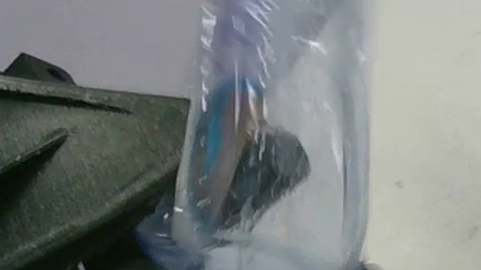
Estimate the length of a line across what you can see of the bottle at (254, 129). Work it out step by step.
Real span ≈ 3.3 cm
Endpoints: (188, 127), (367, 135)
Span in the image = √((367 − 188)² + (135 − 127)²) = 179 px
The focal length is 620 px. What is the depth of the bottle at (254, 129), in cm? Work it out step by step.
Depth = focal length × real span ÷ span in the image = 620 × 3.3 ÷ 179 = 11.4 cm
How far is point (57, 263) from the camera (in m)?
0.128
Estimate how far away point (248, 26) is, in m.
0.109
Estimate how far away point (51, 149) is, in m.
0.133
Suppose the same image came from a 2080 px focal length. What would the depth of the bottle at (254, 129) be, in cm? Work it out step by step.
Depth = focal length × real span ÷ span in the image = 2080 × 3.3 ÷ 179 = 38.3 cm
